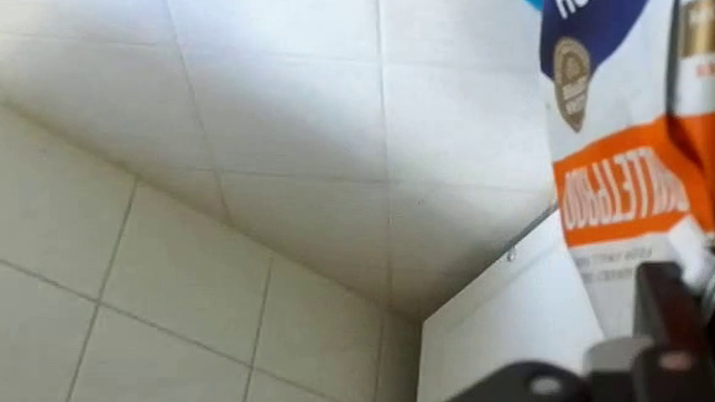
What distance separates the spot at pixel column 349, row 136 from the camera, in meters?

about 0.553 m

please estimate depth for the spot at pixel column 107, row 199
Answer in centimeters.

about 59.7 cm

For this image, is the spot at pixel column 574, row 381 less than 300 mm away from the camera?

yep

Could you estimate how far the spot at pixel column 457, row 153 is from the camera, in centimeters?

about 55.2 cm

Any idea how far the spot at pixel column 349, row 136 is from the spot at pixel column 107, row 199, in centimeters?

about 15.8 cm

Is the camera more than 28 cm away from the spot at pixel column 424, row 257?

yep

